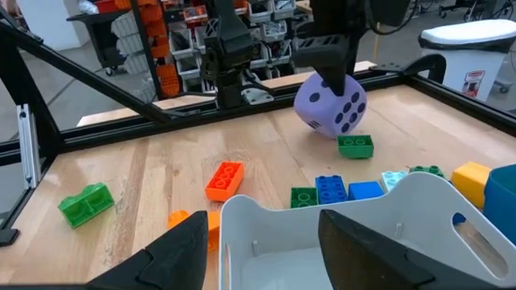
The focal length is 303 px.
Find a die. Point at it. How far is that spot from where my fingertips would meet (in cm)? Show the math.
Where the fingertips would meet: pixel (262, 221), depth ≈ 10.9 cm
Die: pixel (330, 104), depth ≈ 42.2 cm
Ahead = object depth − fingertip depth = 42.2 − 10.9 = 31.3 cm
Right of the fingertips ≈ 12.5 cm
Down from the fingertips ≈ -11.0 cm
Distance = √(ahead² + right² + down²) = √(31.3² + 12.5² + (-11.0)²) = 35.5 cm
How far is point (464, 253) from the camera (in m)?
0.234
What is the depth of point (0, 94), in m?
3.757
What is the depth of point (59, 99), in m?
3.411
